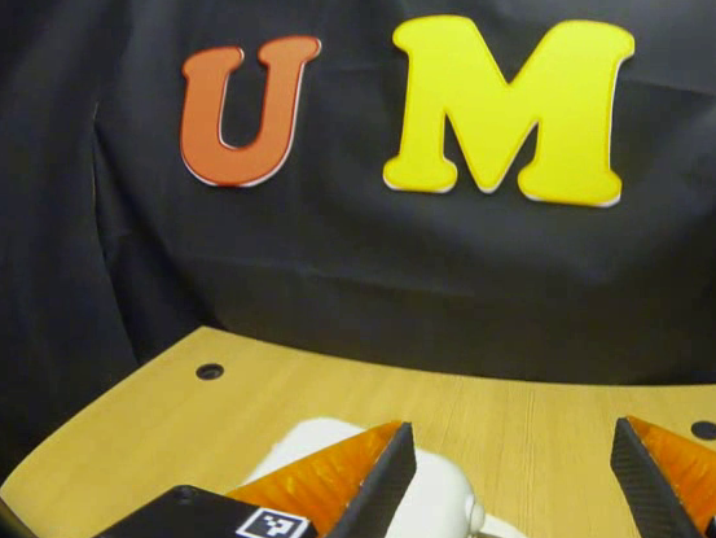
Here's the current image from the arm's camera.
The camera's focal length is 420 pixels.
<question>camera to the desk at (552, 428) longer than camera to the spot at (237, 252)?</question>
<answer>no</answer>
